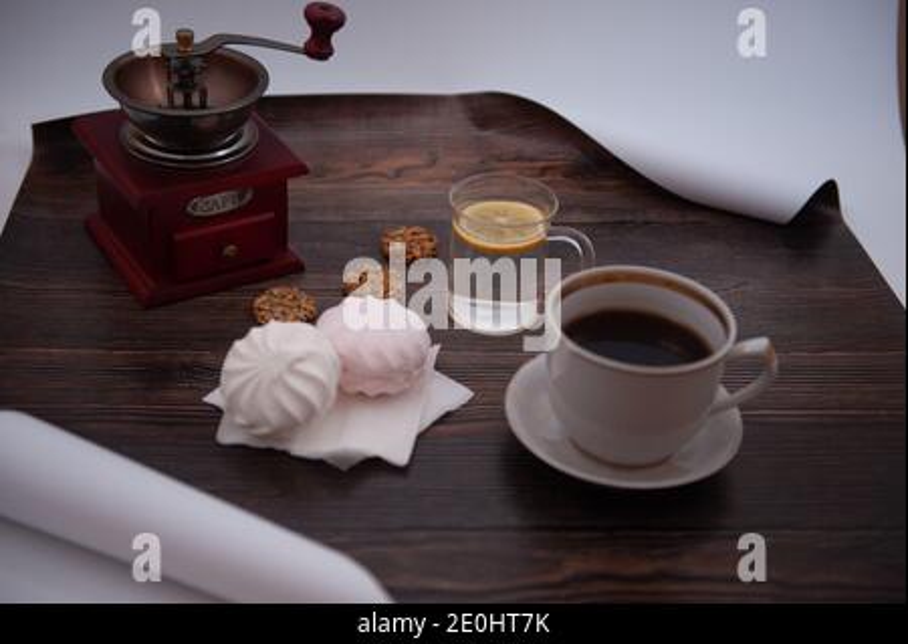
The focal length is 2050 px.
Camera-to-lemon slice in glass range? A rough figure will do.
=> roughly 131 cm
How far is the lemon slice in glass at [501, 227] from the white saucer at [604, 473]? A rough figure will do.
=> roughly 21 cm
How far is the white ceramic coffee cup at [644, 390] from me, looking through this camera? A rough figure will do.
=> roughly 112 cm
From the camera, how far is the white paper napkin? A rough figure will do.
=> roughly 122 cm
